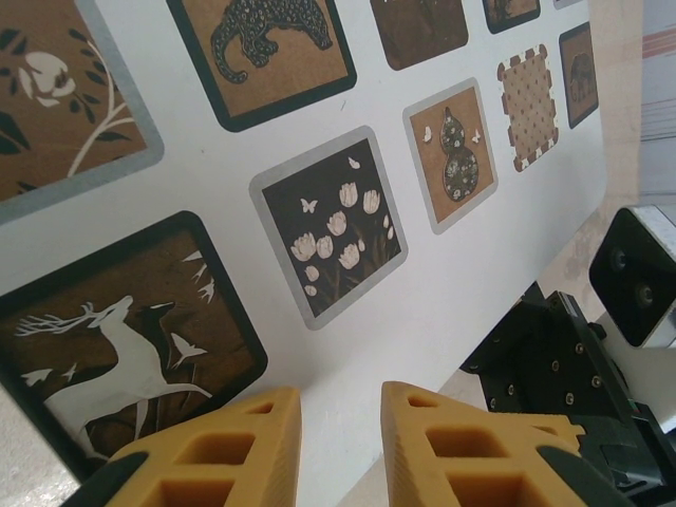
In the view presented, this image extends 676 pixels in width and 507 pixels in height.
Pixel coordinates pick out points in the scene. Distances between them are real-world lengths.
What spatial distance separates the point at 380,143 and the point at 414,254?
1.29 inches

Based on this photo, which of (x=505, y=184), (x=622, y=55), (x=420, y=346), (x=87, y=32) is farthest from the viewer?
(x=622, y=55)

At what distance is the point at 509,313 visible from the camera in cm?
17.1

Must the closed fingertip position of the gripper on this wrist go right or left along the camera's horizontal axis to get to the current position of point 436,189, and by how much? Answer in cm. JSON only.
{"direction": "right", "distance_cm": 2.8}

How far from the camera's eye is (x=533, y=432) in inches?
2.64

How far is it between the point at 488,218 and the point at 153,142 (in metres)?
0.109

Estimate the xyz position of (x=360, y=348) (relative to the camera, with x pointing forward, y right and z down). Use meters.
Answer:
(0.108, 0.007, 0.025)

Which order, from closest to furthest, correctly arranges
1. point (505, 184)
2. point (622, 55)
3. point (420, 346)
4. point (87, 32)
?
point (87, 32) < point (420, 346) < point (505, 184) < point (622, 55)

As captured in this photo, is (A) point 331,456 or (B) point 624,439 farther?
(B) point 624,439

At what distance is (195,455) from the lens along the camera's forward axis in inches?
2.74

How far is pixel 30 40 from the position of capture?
0.061 meters

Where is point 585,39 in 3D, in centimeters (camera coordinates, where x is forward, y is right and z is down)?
(18.1, 11.1, -9.4)

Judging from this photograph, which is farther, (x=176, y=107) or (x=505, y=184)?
(x=505, y=184)

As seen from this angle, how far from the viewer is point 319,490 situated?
0.330ft

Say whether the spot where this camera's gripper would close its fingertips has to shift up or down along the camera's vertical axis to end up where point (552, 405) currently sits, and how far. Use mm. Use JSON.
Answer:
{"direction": "down", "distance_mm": 24}

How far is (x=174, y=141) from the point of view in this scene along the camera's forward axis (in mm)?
75

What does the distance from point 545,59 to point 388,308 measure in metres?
0.121

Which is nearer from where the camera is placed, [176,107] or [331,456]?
[176,107]

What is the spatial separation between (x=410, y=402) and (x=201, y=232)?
0.052 metres

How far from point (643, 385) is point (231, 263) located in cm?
15.7

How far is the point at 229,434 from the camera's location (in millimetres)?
71

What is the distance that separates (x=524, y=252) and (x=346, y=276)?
90mm

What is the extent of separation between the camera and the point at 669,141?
1.756ft

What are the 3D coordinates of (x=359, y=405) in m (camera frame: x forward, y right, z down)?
(0.109, 0.007, 0.040)

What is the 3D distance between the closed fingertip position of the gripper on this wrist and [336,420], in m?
0.013

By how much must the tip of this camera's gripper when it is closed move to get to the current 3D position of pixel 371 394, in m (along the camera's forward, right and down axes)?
(0.018, 0.008, 0.003)

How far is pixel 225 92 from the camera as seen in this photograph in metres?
0.080
